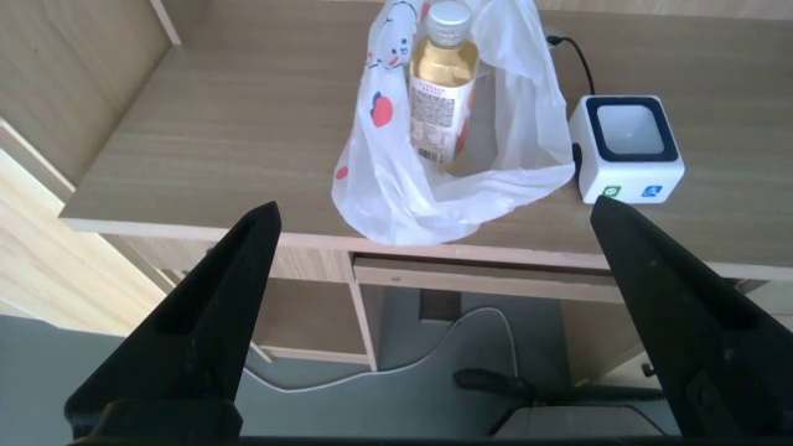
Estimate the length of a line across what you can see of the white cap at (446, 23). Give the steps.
True size ~ 3.7 cm
Opposite edges: (426, 23), (470, 23)
Apparent size = 470 - 426 = 44 px
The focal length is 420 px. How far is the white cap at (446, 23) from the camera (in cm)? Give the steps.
Distance = focal length * true size / apparent size = 420 * 3.7 / 44 = 35.3 cm
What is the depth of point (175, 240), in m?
0.48
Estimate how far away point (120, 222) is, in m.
0.44
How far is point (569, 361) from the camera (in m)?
1.01
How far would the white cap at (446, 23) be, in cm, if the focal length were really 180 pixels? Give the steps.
Distance = focal length * true size / apparent size = 180 * 3.7 / 44 = 15.1 cm
